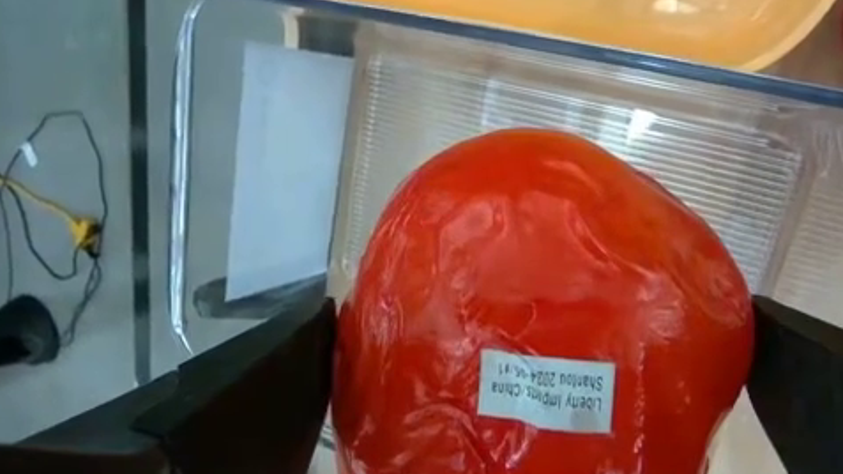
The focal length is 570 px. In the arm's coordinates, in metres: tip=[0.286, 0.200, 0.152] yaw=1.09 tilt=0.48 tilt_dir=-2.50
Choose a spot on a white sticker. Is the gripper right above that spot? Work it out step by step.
White sticker: pixel (546, 389)
Spot straight below the gripper: (537, 327)
Error right in the image ≈ 0.011 m
Error up in the image ≈ 0.000 m
Image right, in the arm's axes = (cos(yaw), sin(yaw)) = (cos(1.09), sin(1.09)) = (0.462, 0.887)
Image up, in the arm's axes = (-sin(yaw), cos(yaw)) = (-0.887, 0.462)
Move = error right × image right + error up × image up = 0.011 × (0.462, 0.887) + 0.000 × (-0.887, 0.462) = (0.005, 0.010) m
Target = tip + move = (0.286, 0.200) + (0.005, 0.010) = (0.291, 0.210) m
Distance to move = √(0.005² + 0.010²) = 0.011 m
Lined up (within 0.02 m)? 0.011 < 0.02, so yes
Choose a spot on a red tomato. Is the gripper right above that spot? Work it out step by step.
Red tomato: pixel (541, 328)
Spot straight below the gripper: (537, 327)
Error right in the image ≈ 0.009 m
Error up in the image ≈ 0.008 m
Image right, in the arm's axes = (cos(yaw), sin(yaw)) = (cos(1.09), sin(1.09)) = (0.462, 0.887)
Image up, in the arm's axes = (-sin(yaw), cos(yaw)) = (-0.887, 0.462)
Move = error right × image right + error up × image up = 0.009 × (0.462, 0.887) + 0.008 × (-0.887, 0.462) = (-0.003, 0.012) m
Target = tip + move = (0.286, 0.200) + (-0.003, 0.012) = (0.283, 0.212) m
Distance to move = √((-0.003)² + 0.012²) = 0.012 m
Lined up (within 0.02 m)? 0.012 < 0.02, so yes
